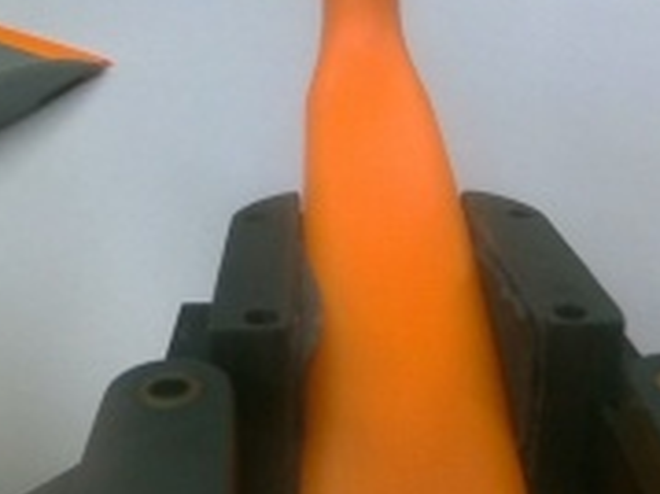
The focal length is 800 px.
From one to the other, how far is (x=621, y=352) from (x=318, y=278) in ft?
0.113

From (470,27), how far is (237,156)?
0.359ft

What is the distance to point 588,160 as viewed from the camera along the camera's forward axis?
24.2 cm

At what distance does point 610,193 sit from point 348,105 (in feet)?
0.454

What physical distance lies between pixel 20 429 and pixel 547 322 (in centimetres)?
15.6

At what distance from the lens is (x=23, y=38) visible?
0.341 m

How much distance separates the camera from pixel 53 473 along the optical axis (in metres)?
0.183

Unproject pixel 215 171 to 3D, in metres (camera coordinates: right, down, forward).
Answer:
(-0.037, -0.025, 0.260)

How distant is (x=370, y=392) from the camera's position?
82mm

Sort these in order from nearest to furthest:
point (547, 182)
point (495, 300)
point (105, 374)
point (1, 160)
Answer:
point (495, 300) → point (105, 374) → point (547, 182) → point (1, 160)

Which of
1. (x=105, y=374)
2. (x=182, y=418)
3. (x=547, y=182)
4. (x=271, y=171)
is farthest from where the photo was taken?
(x=271, y=171)

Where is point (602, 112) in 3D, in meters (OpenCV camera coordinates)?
(0.088, -0.043, 0.258)

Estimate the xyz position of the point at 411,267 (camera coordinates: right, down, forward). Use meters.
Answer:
(0.009, 0.002, 0.091)

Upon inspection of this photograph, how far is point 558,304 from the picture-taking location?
79 millimetres

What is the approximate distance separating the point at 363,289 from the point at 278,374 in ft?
0.057

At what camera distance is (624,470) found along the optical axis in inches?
2.84

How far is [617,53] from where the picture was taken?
281 millimetres

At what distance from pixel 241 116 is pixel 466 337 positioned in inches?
8.26

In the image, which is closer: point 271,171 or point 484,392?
point 484,392

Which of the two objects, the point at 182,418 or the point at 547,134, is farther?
the point at 547,134

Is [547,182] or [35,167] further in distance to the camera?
[35,167]

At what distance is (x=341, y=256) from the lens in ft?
0.308

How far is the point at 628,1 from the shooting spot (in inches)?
12.09
